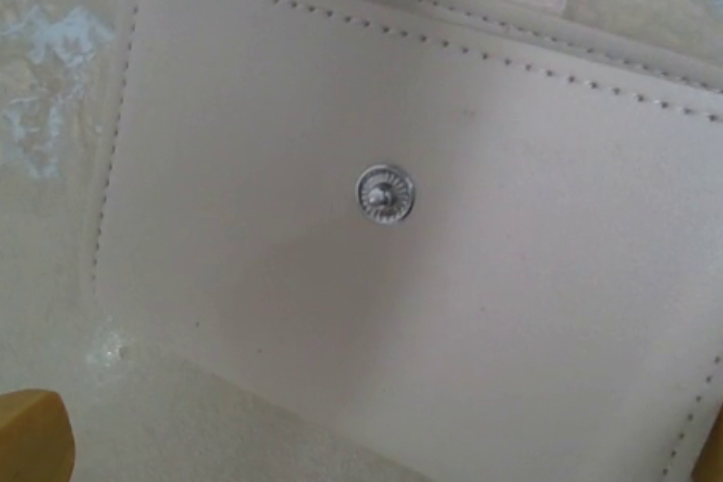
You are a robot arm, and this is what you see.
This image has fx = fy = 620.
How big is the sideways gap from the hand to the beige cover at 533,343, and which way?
From here, 2.4 centimeters to the right.
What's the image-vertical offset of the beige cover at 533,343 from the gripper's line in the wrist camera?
Jog 1.2 centimeters up.
